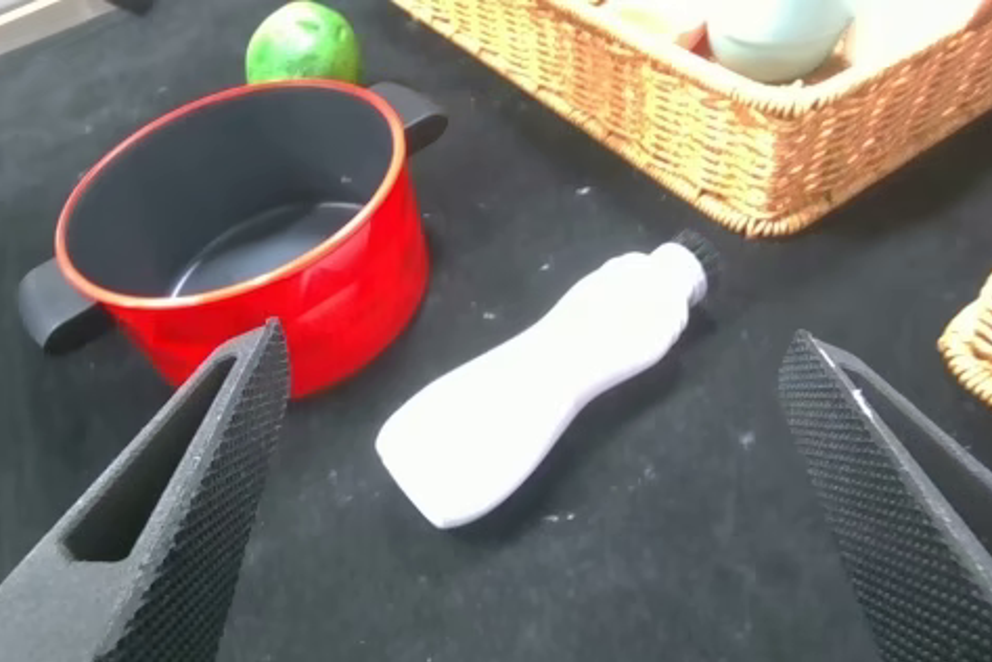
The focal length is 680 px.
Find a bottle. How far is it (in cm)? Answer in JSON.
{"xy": [538, 388], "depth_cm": 23.5}
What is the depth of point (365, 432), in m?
0.273
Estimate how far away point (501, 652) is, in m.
0.212
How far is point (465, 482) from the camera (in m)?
0.225
